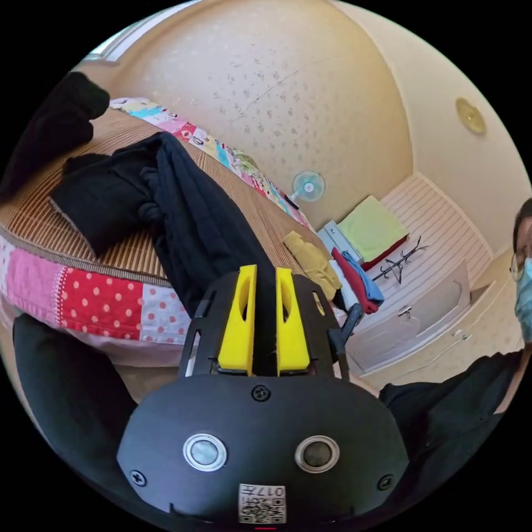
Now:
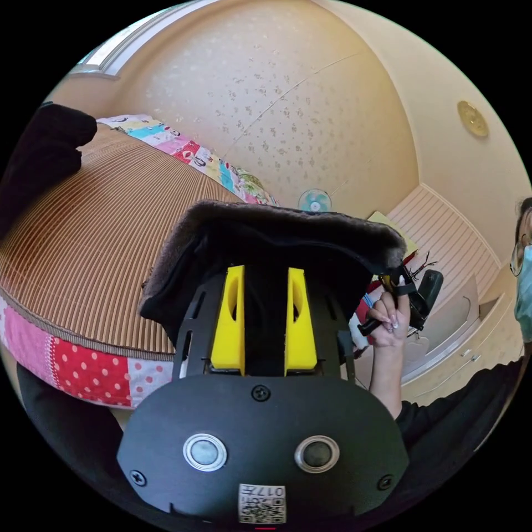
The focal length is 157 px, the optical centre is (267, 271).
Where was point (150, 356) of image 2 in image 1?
[165, 283]
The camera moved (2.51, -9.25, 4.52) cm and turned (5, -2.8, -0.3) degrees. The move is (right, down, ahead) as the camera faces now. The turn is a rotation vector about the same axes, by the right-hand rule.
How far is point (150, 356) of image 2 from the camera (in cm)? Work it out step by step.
Same point in image 1: (165, 283)
Lens distortion: too large to triangulate
Depth by eye: about 18.4 cm
